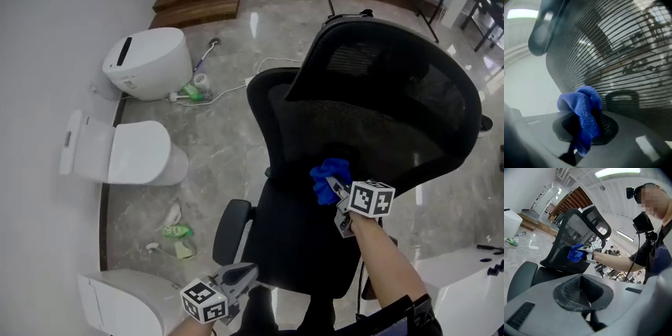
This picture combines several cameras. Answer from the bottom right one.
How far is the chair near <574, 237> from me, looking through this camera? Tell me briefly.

In camera coordinates, the chair near <574, 237> has a depth of 15.0 inches.

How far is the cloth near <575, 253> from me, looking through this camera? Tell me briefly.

In camera coordinates, the cloth near <575, 253> has a depth of 13.3 inches.

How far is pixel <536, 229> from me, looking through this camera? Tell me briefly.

In camera coordinates, pixel <536, 229> has a depth of 47.2 inches.

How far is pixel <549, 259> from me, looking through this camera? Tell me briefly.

In camera coordinates, pixel <549, 259> has a depth of 12.7 inches.

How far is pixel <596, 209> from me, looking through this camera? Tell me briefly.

In camera coordinates, pixel <596, 209> has a depth of 14.2 inches.

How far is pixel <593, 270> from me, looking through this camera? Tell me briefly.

In camera coordinates, pixel <593, 270> has a depth of 93.2 inches.

